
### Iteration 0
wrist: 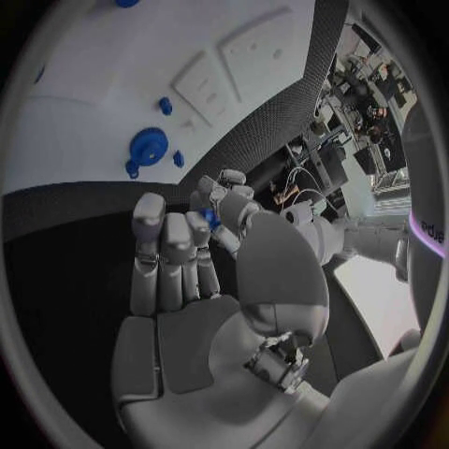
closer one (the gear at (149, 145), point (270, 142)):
the gear at (149, 145)

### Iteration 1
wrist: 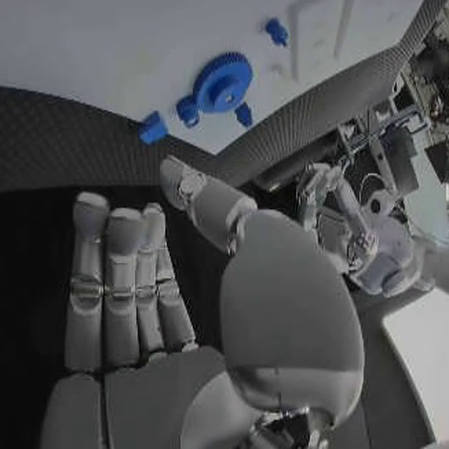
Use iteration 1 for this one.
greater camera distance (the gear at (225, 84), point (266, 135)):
point (266, 135)

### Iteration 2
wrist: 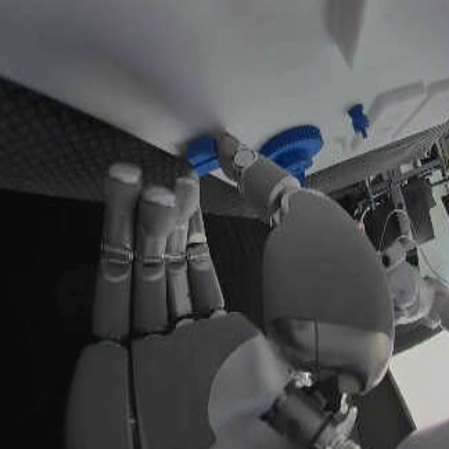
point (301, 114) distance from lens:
4.7 in
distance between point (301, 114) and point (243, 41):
3.0 in
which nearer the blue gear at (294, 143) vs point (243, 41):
point (243, 41)
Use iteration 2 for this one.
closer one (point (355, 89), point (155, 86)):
point (155, 86)
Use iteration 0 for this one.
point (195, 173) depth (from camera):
14.3 in
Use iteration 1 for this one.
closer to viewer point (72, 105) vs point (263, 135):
point (72, 105)
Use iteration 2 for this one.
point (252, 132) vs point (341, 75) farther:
point (252, 132)
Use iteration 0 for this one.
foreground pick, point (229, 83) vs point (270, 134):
point (229, 83)
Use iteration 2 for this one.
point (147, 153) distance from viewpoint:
5.0 in
